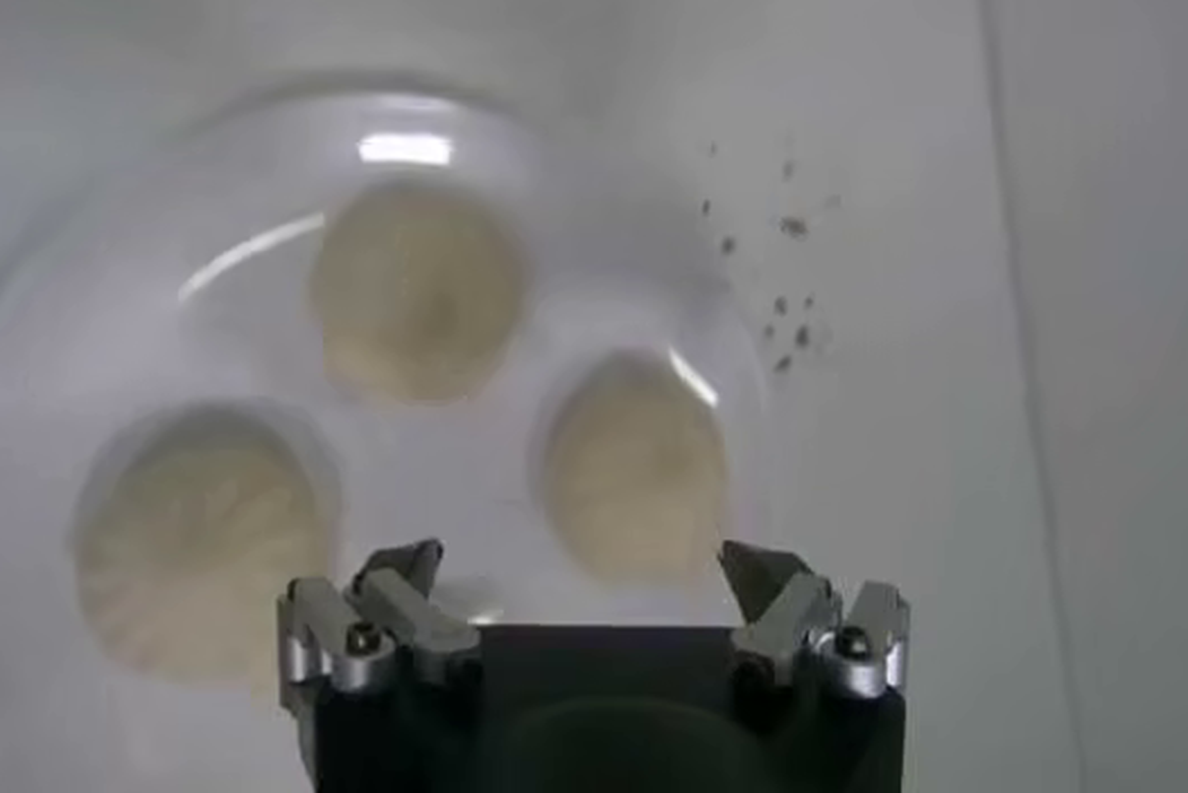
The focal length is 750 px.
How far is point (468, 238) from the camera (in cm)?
31.2
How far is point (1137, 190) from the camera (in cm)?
47.0
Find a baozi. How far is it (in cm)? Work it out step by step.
Position in the image: (633, 468)
Edge pixels: (633, 355), (633, 581)
Span in the image = 581 − 355 = 226 px
True span ≈ 10.0 cm
Depth = focal length × true span ÷ span in the image = 750 × 10.0 ÷ 226 = 33.2 cm
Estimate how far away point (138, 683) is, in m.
0.267
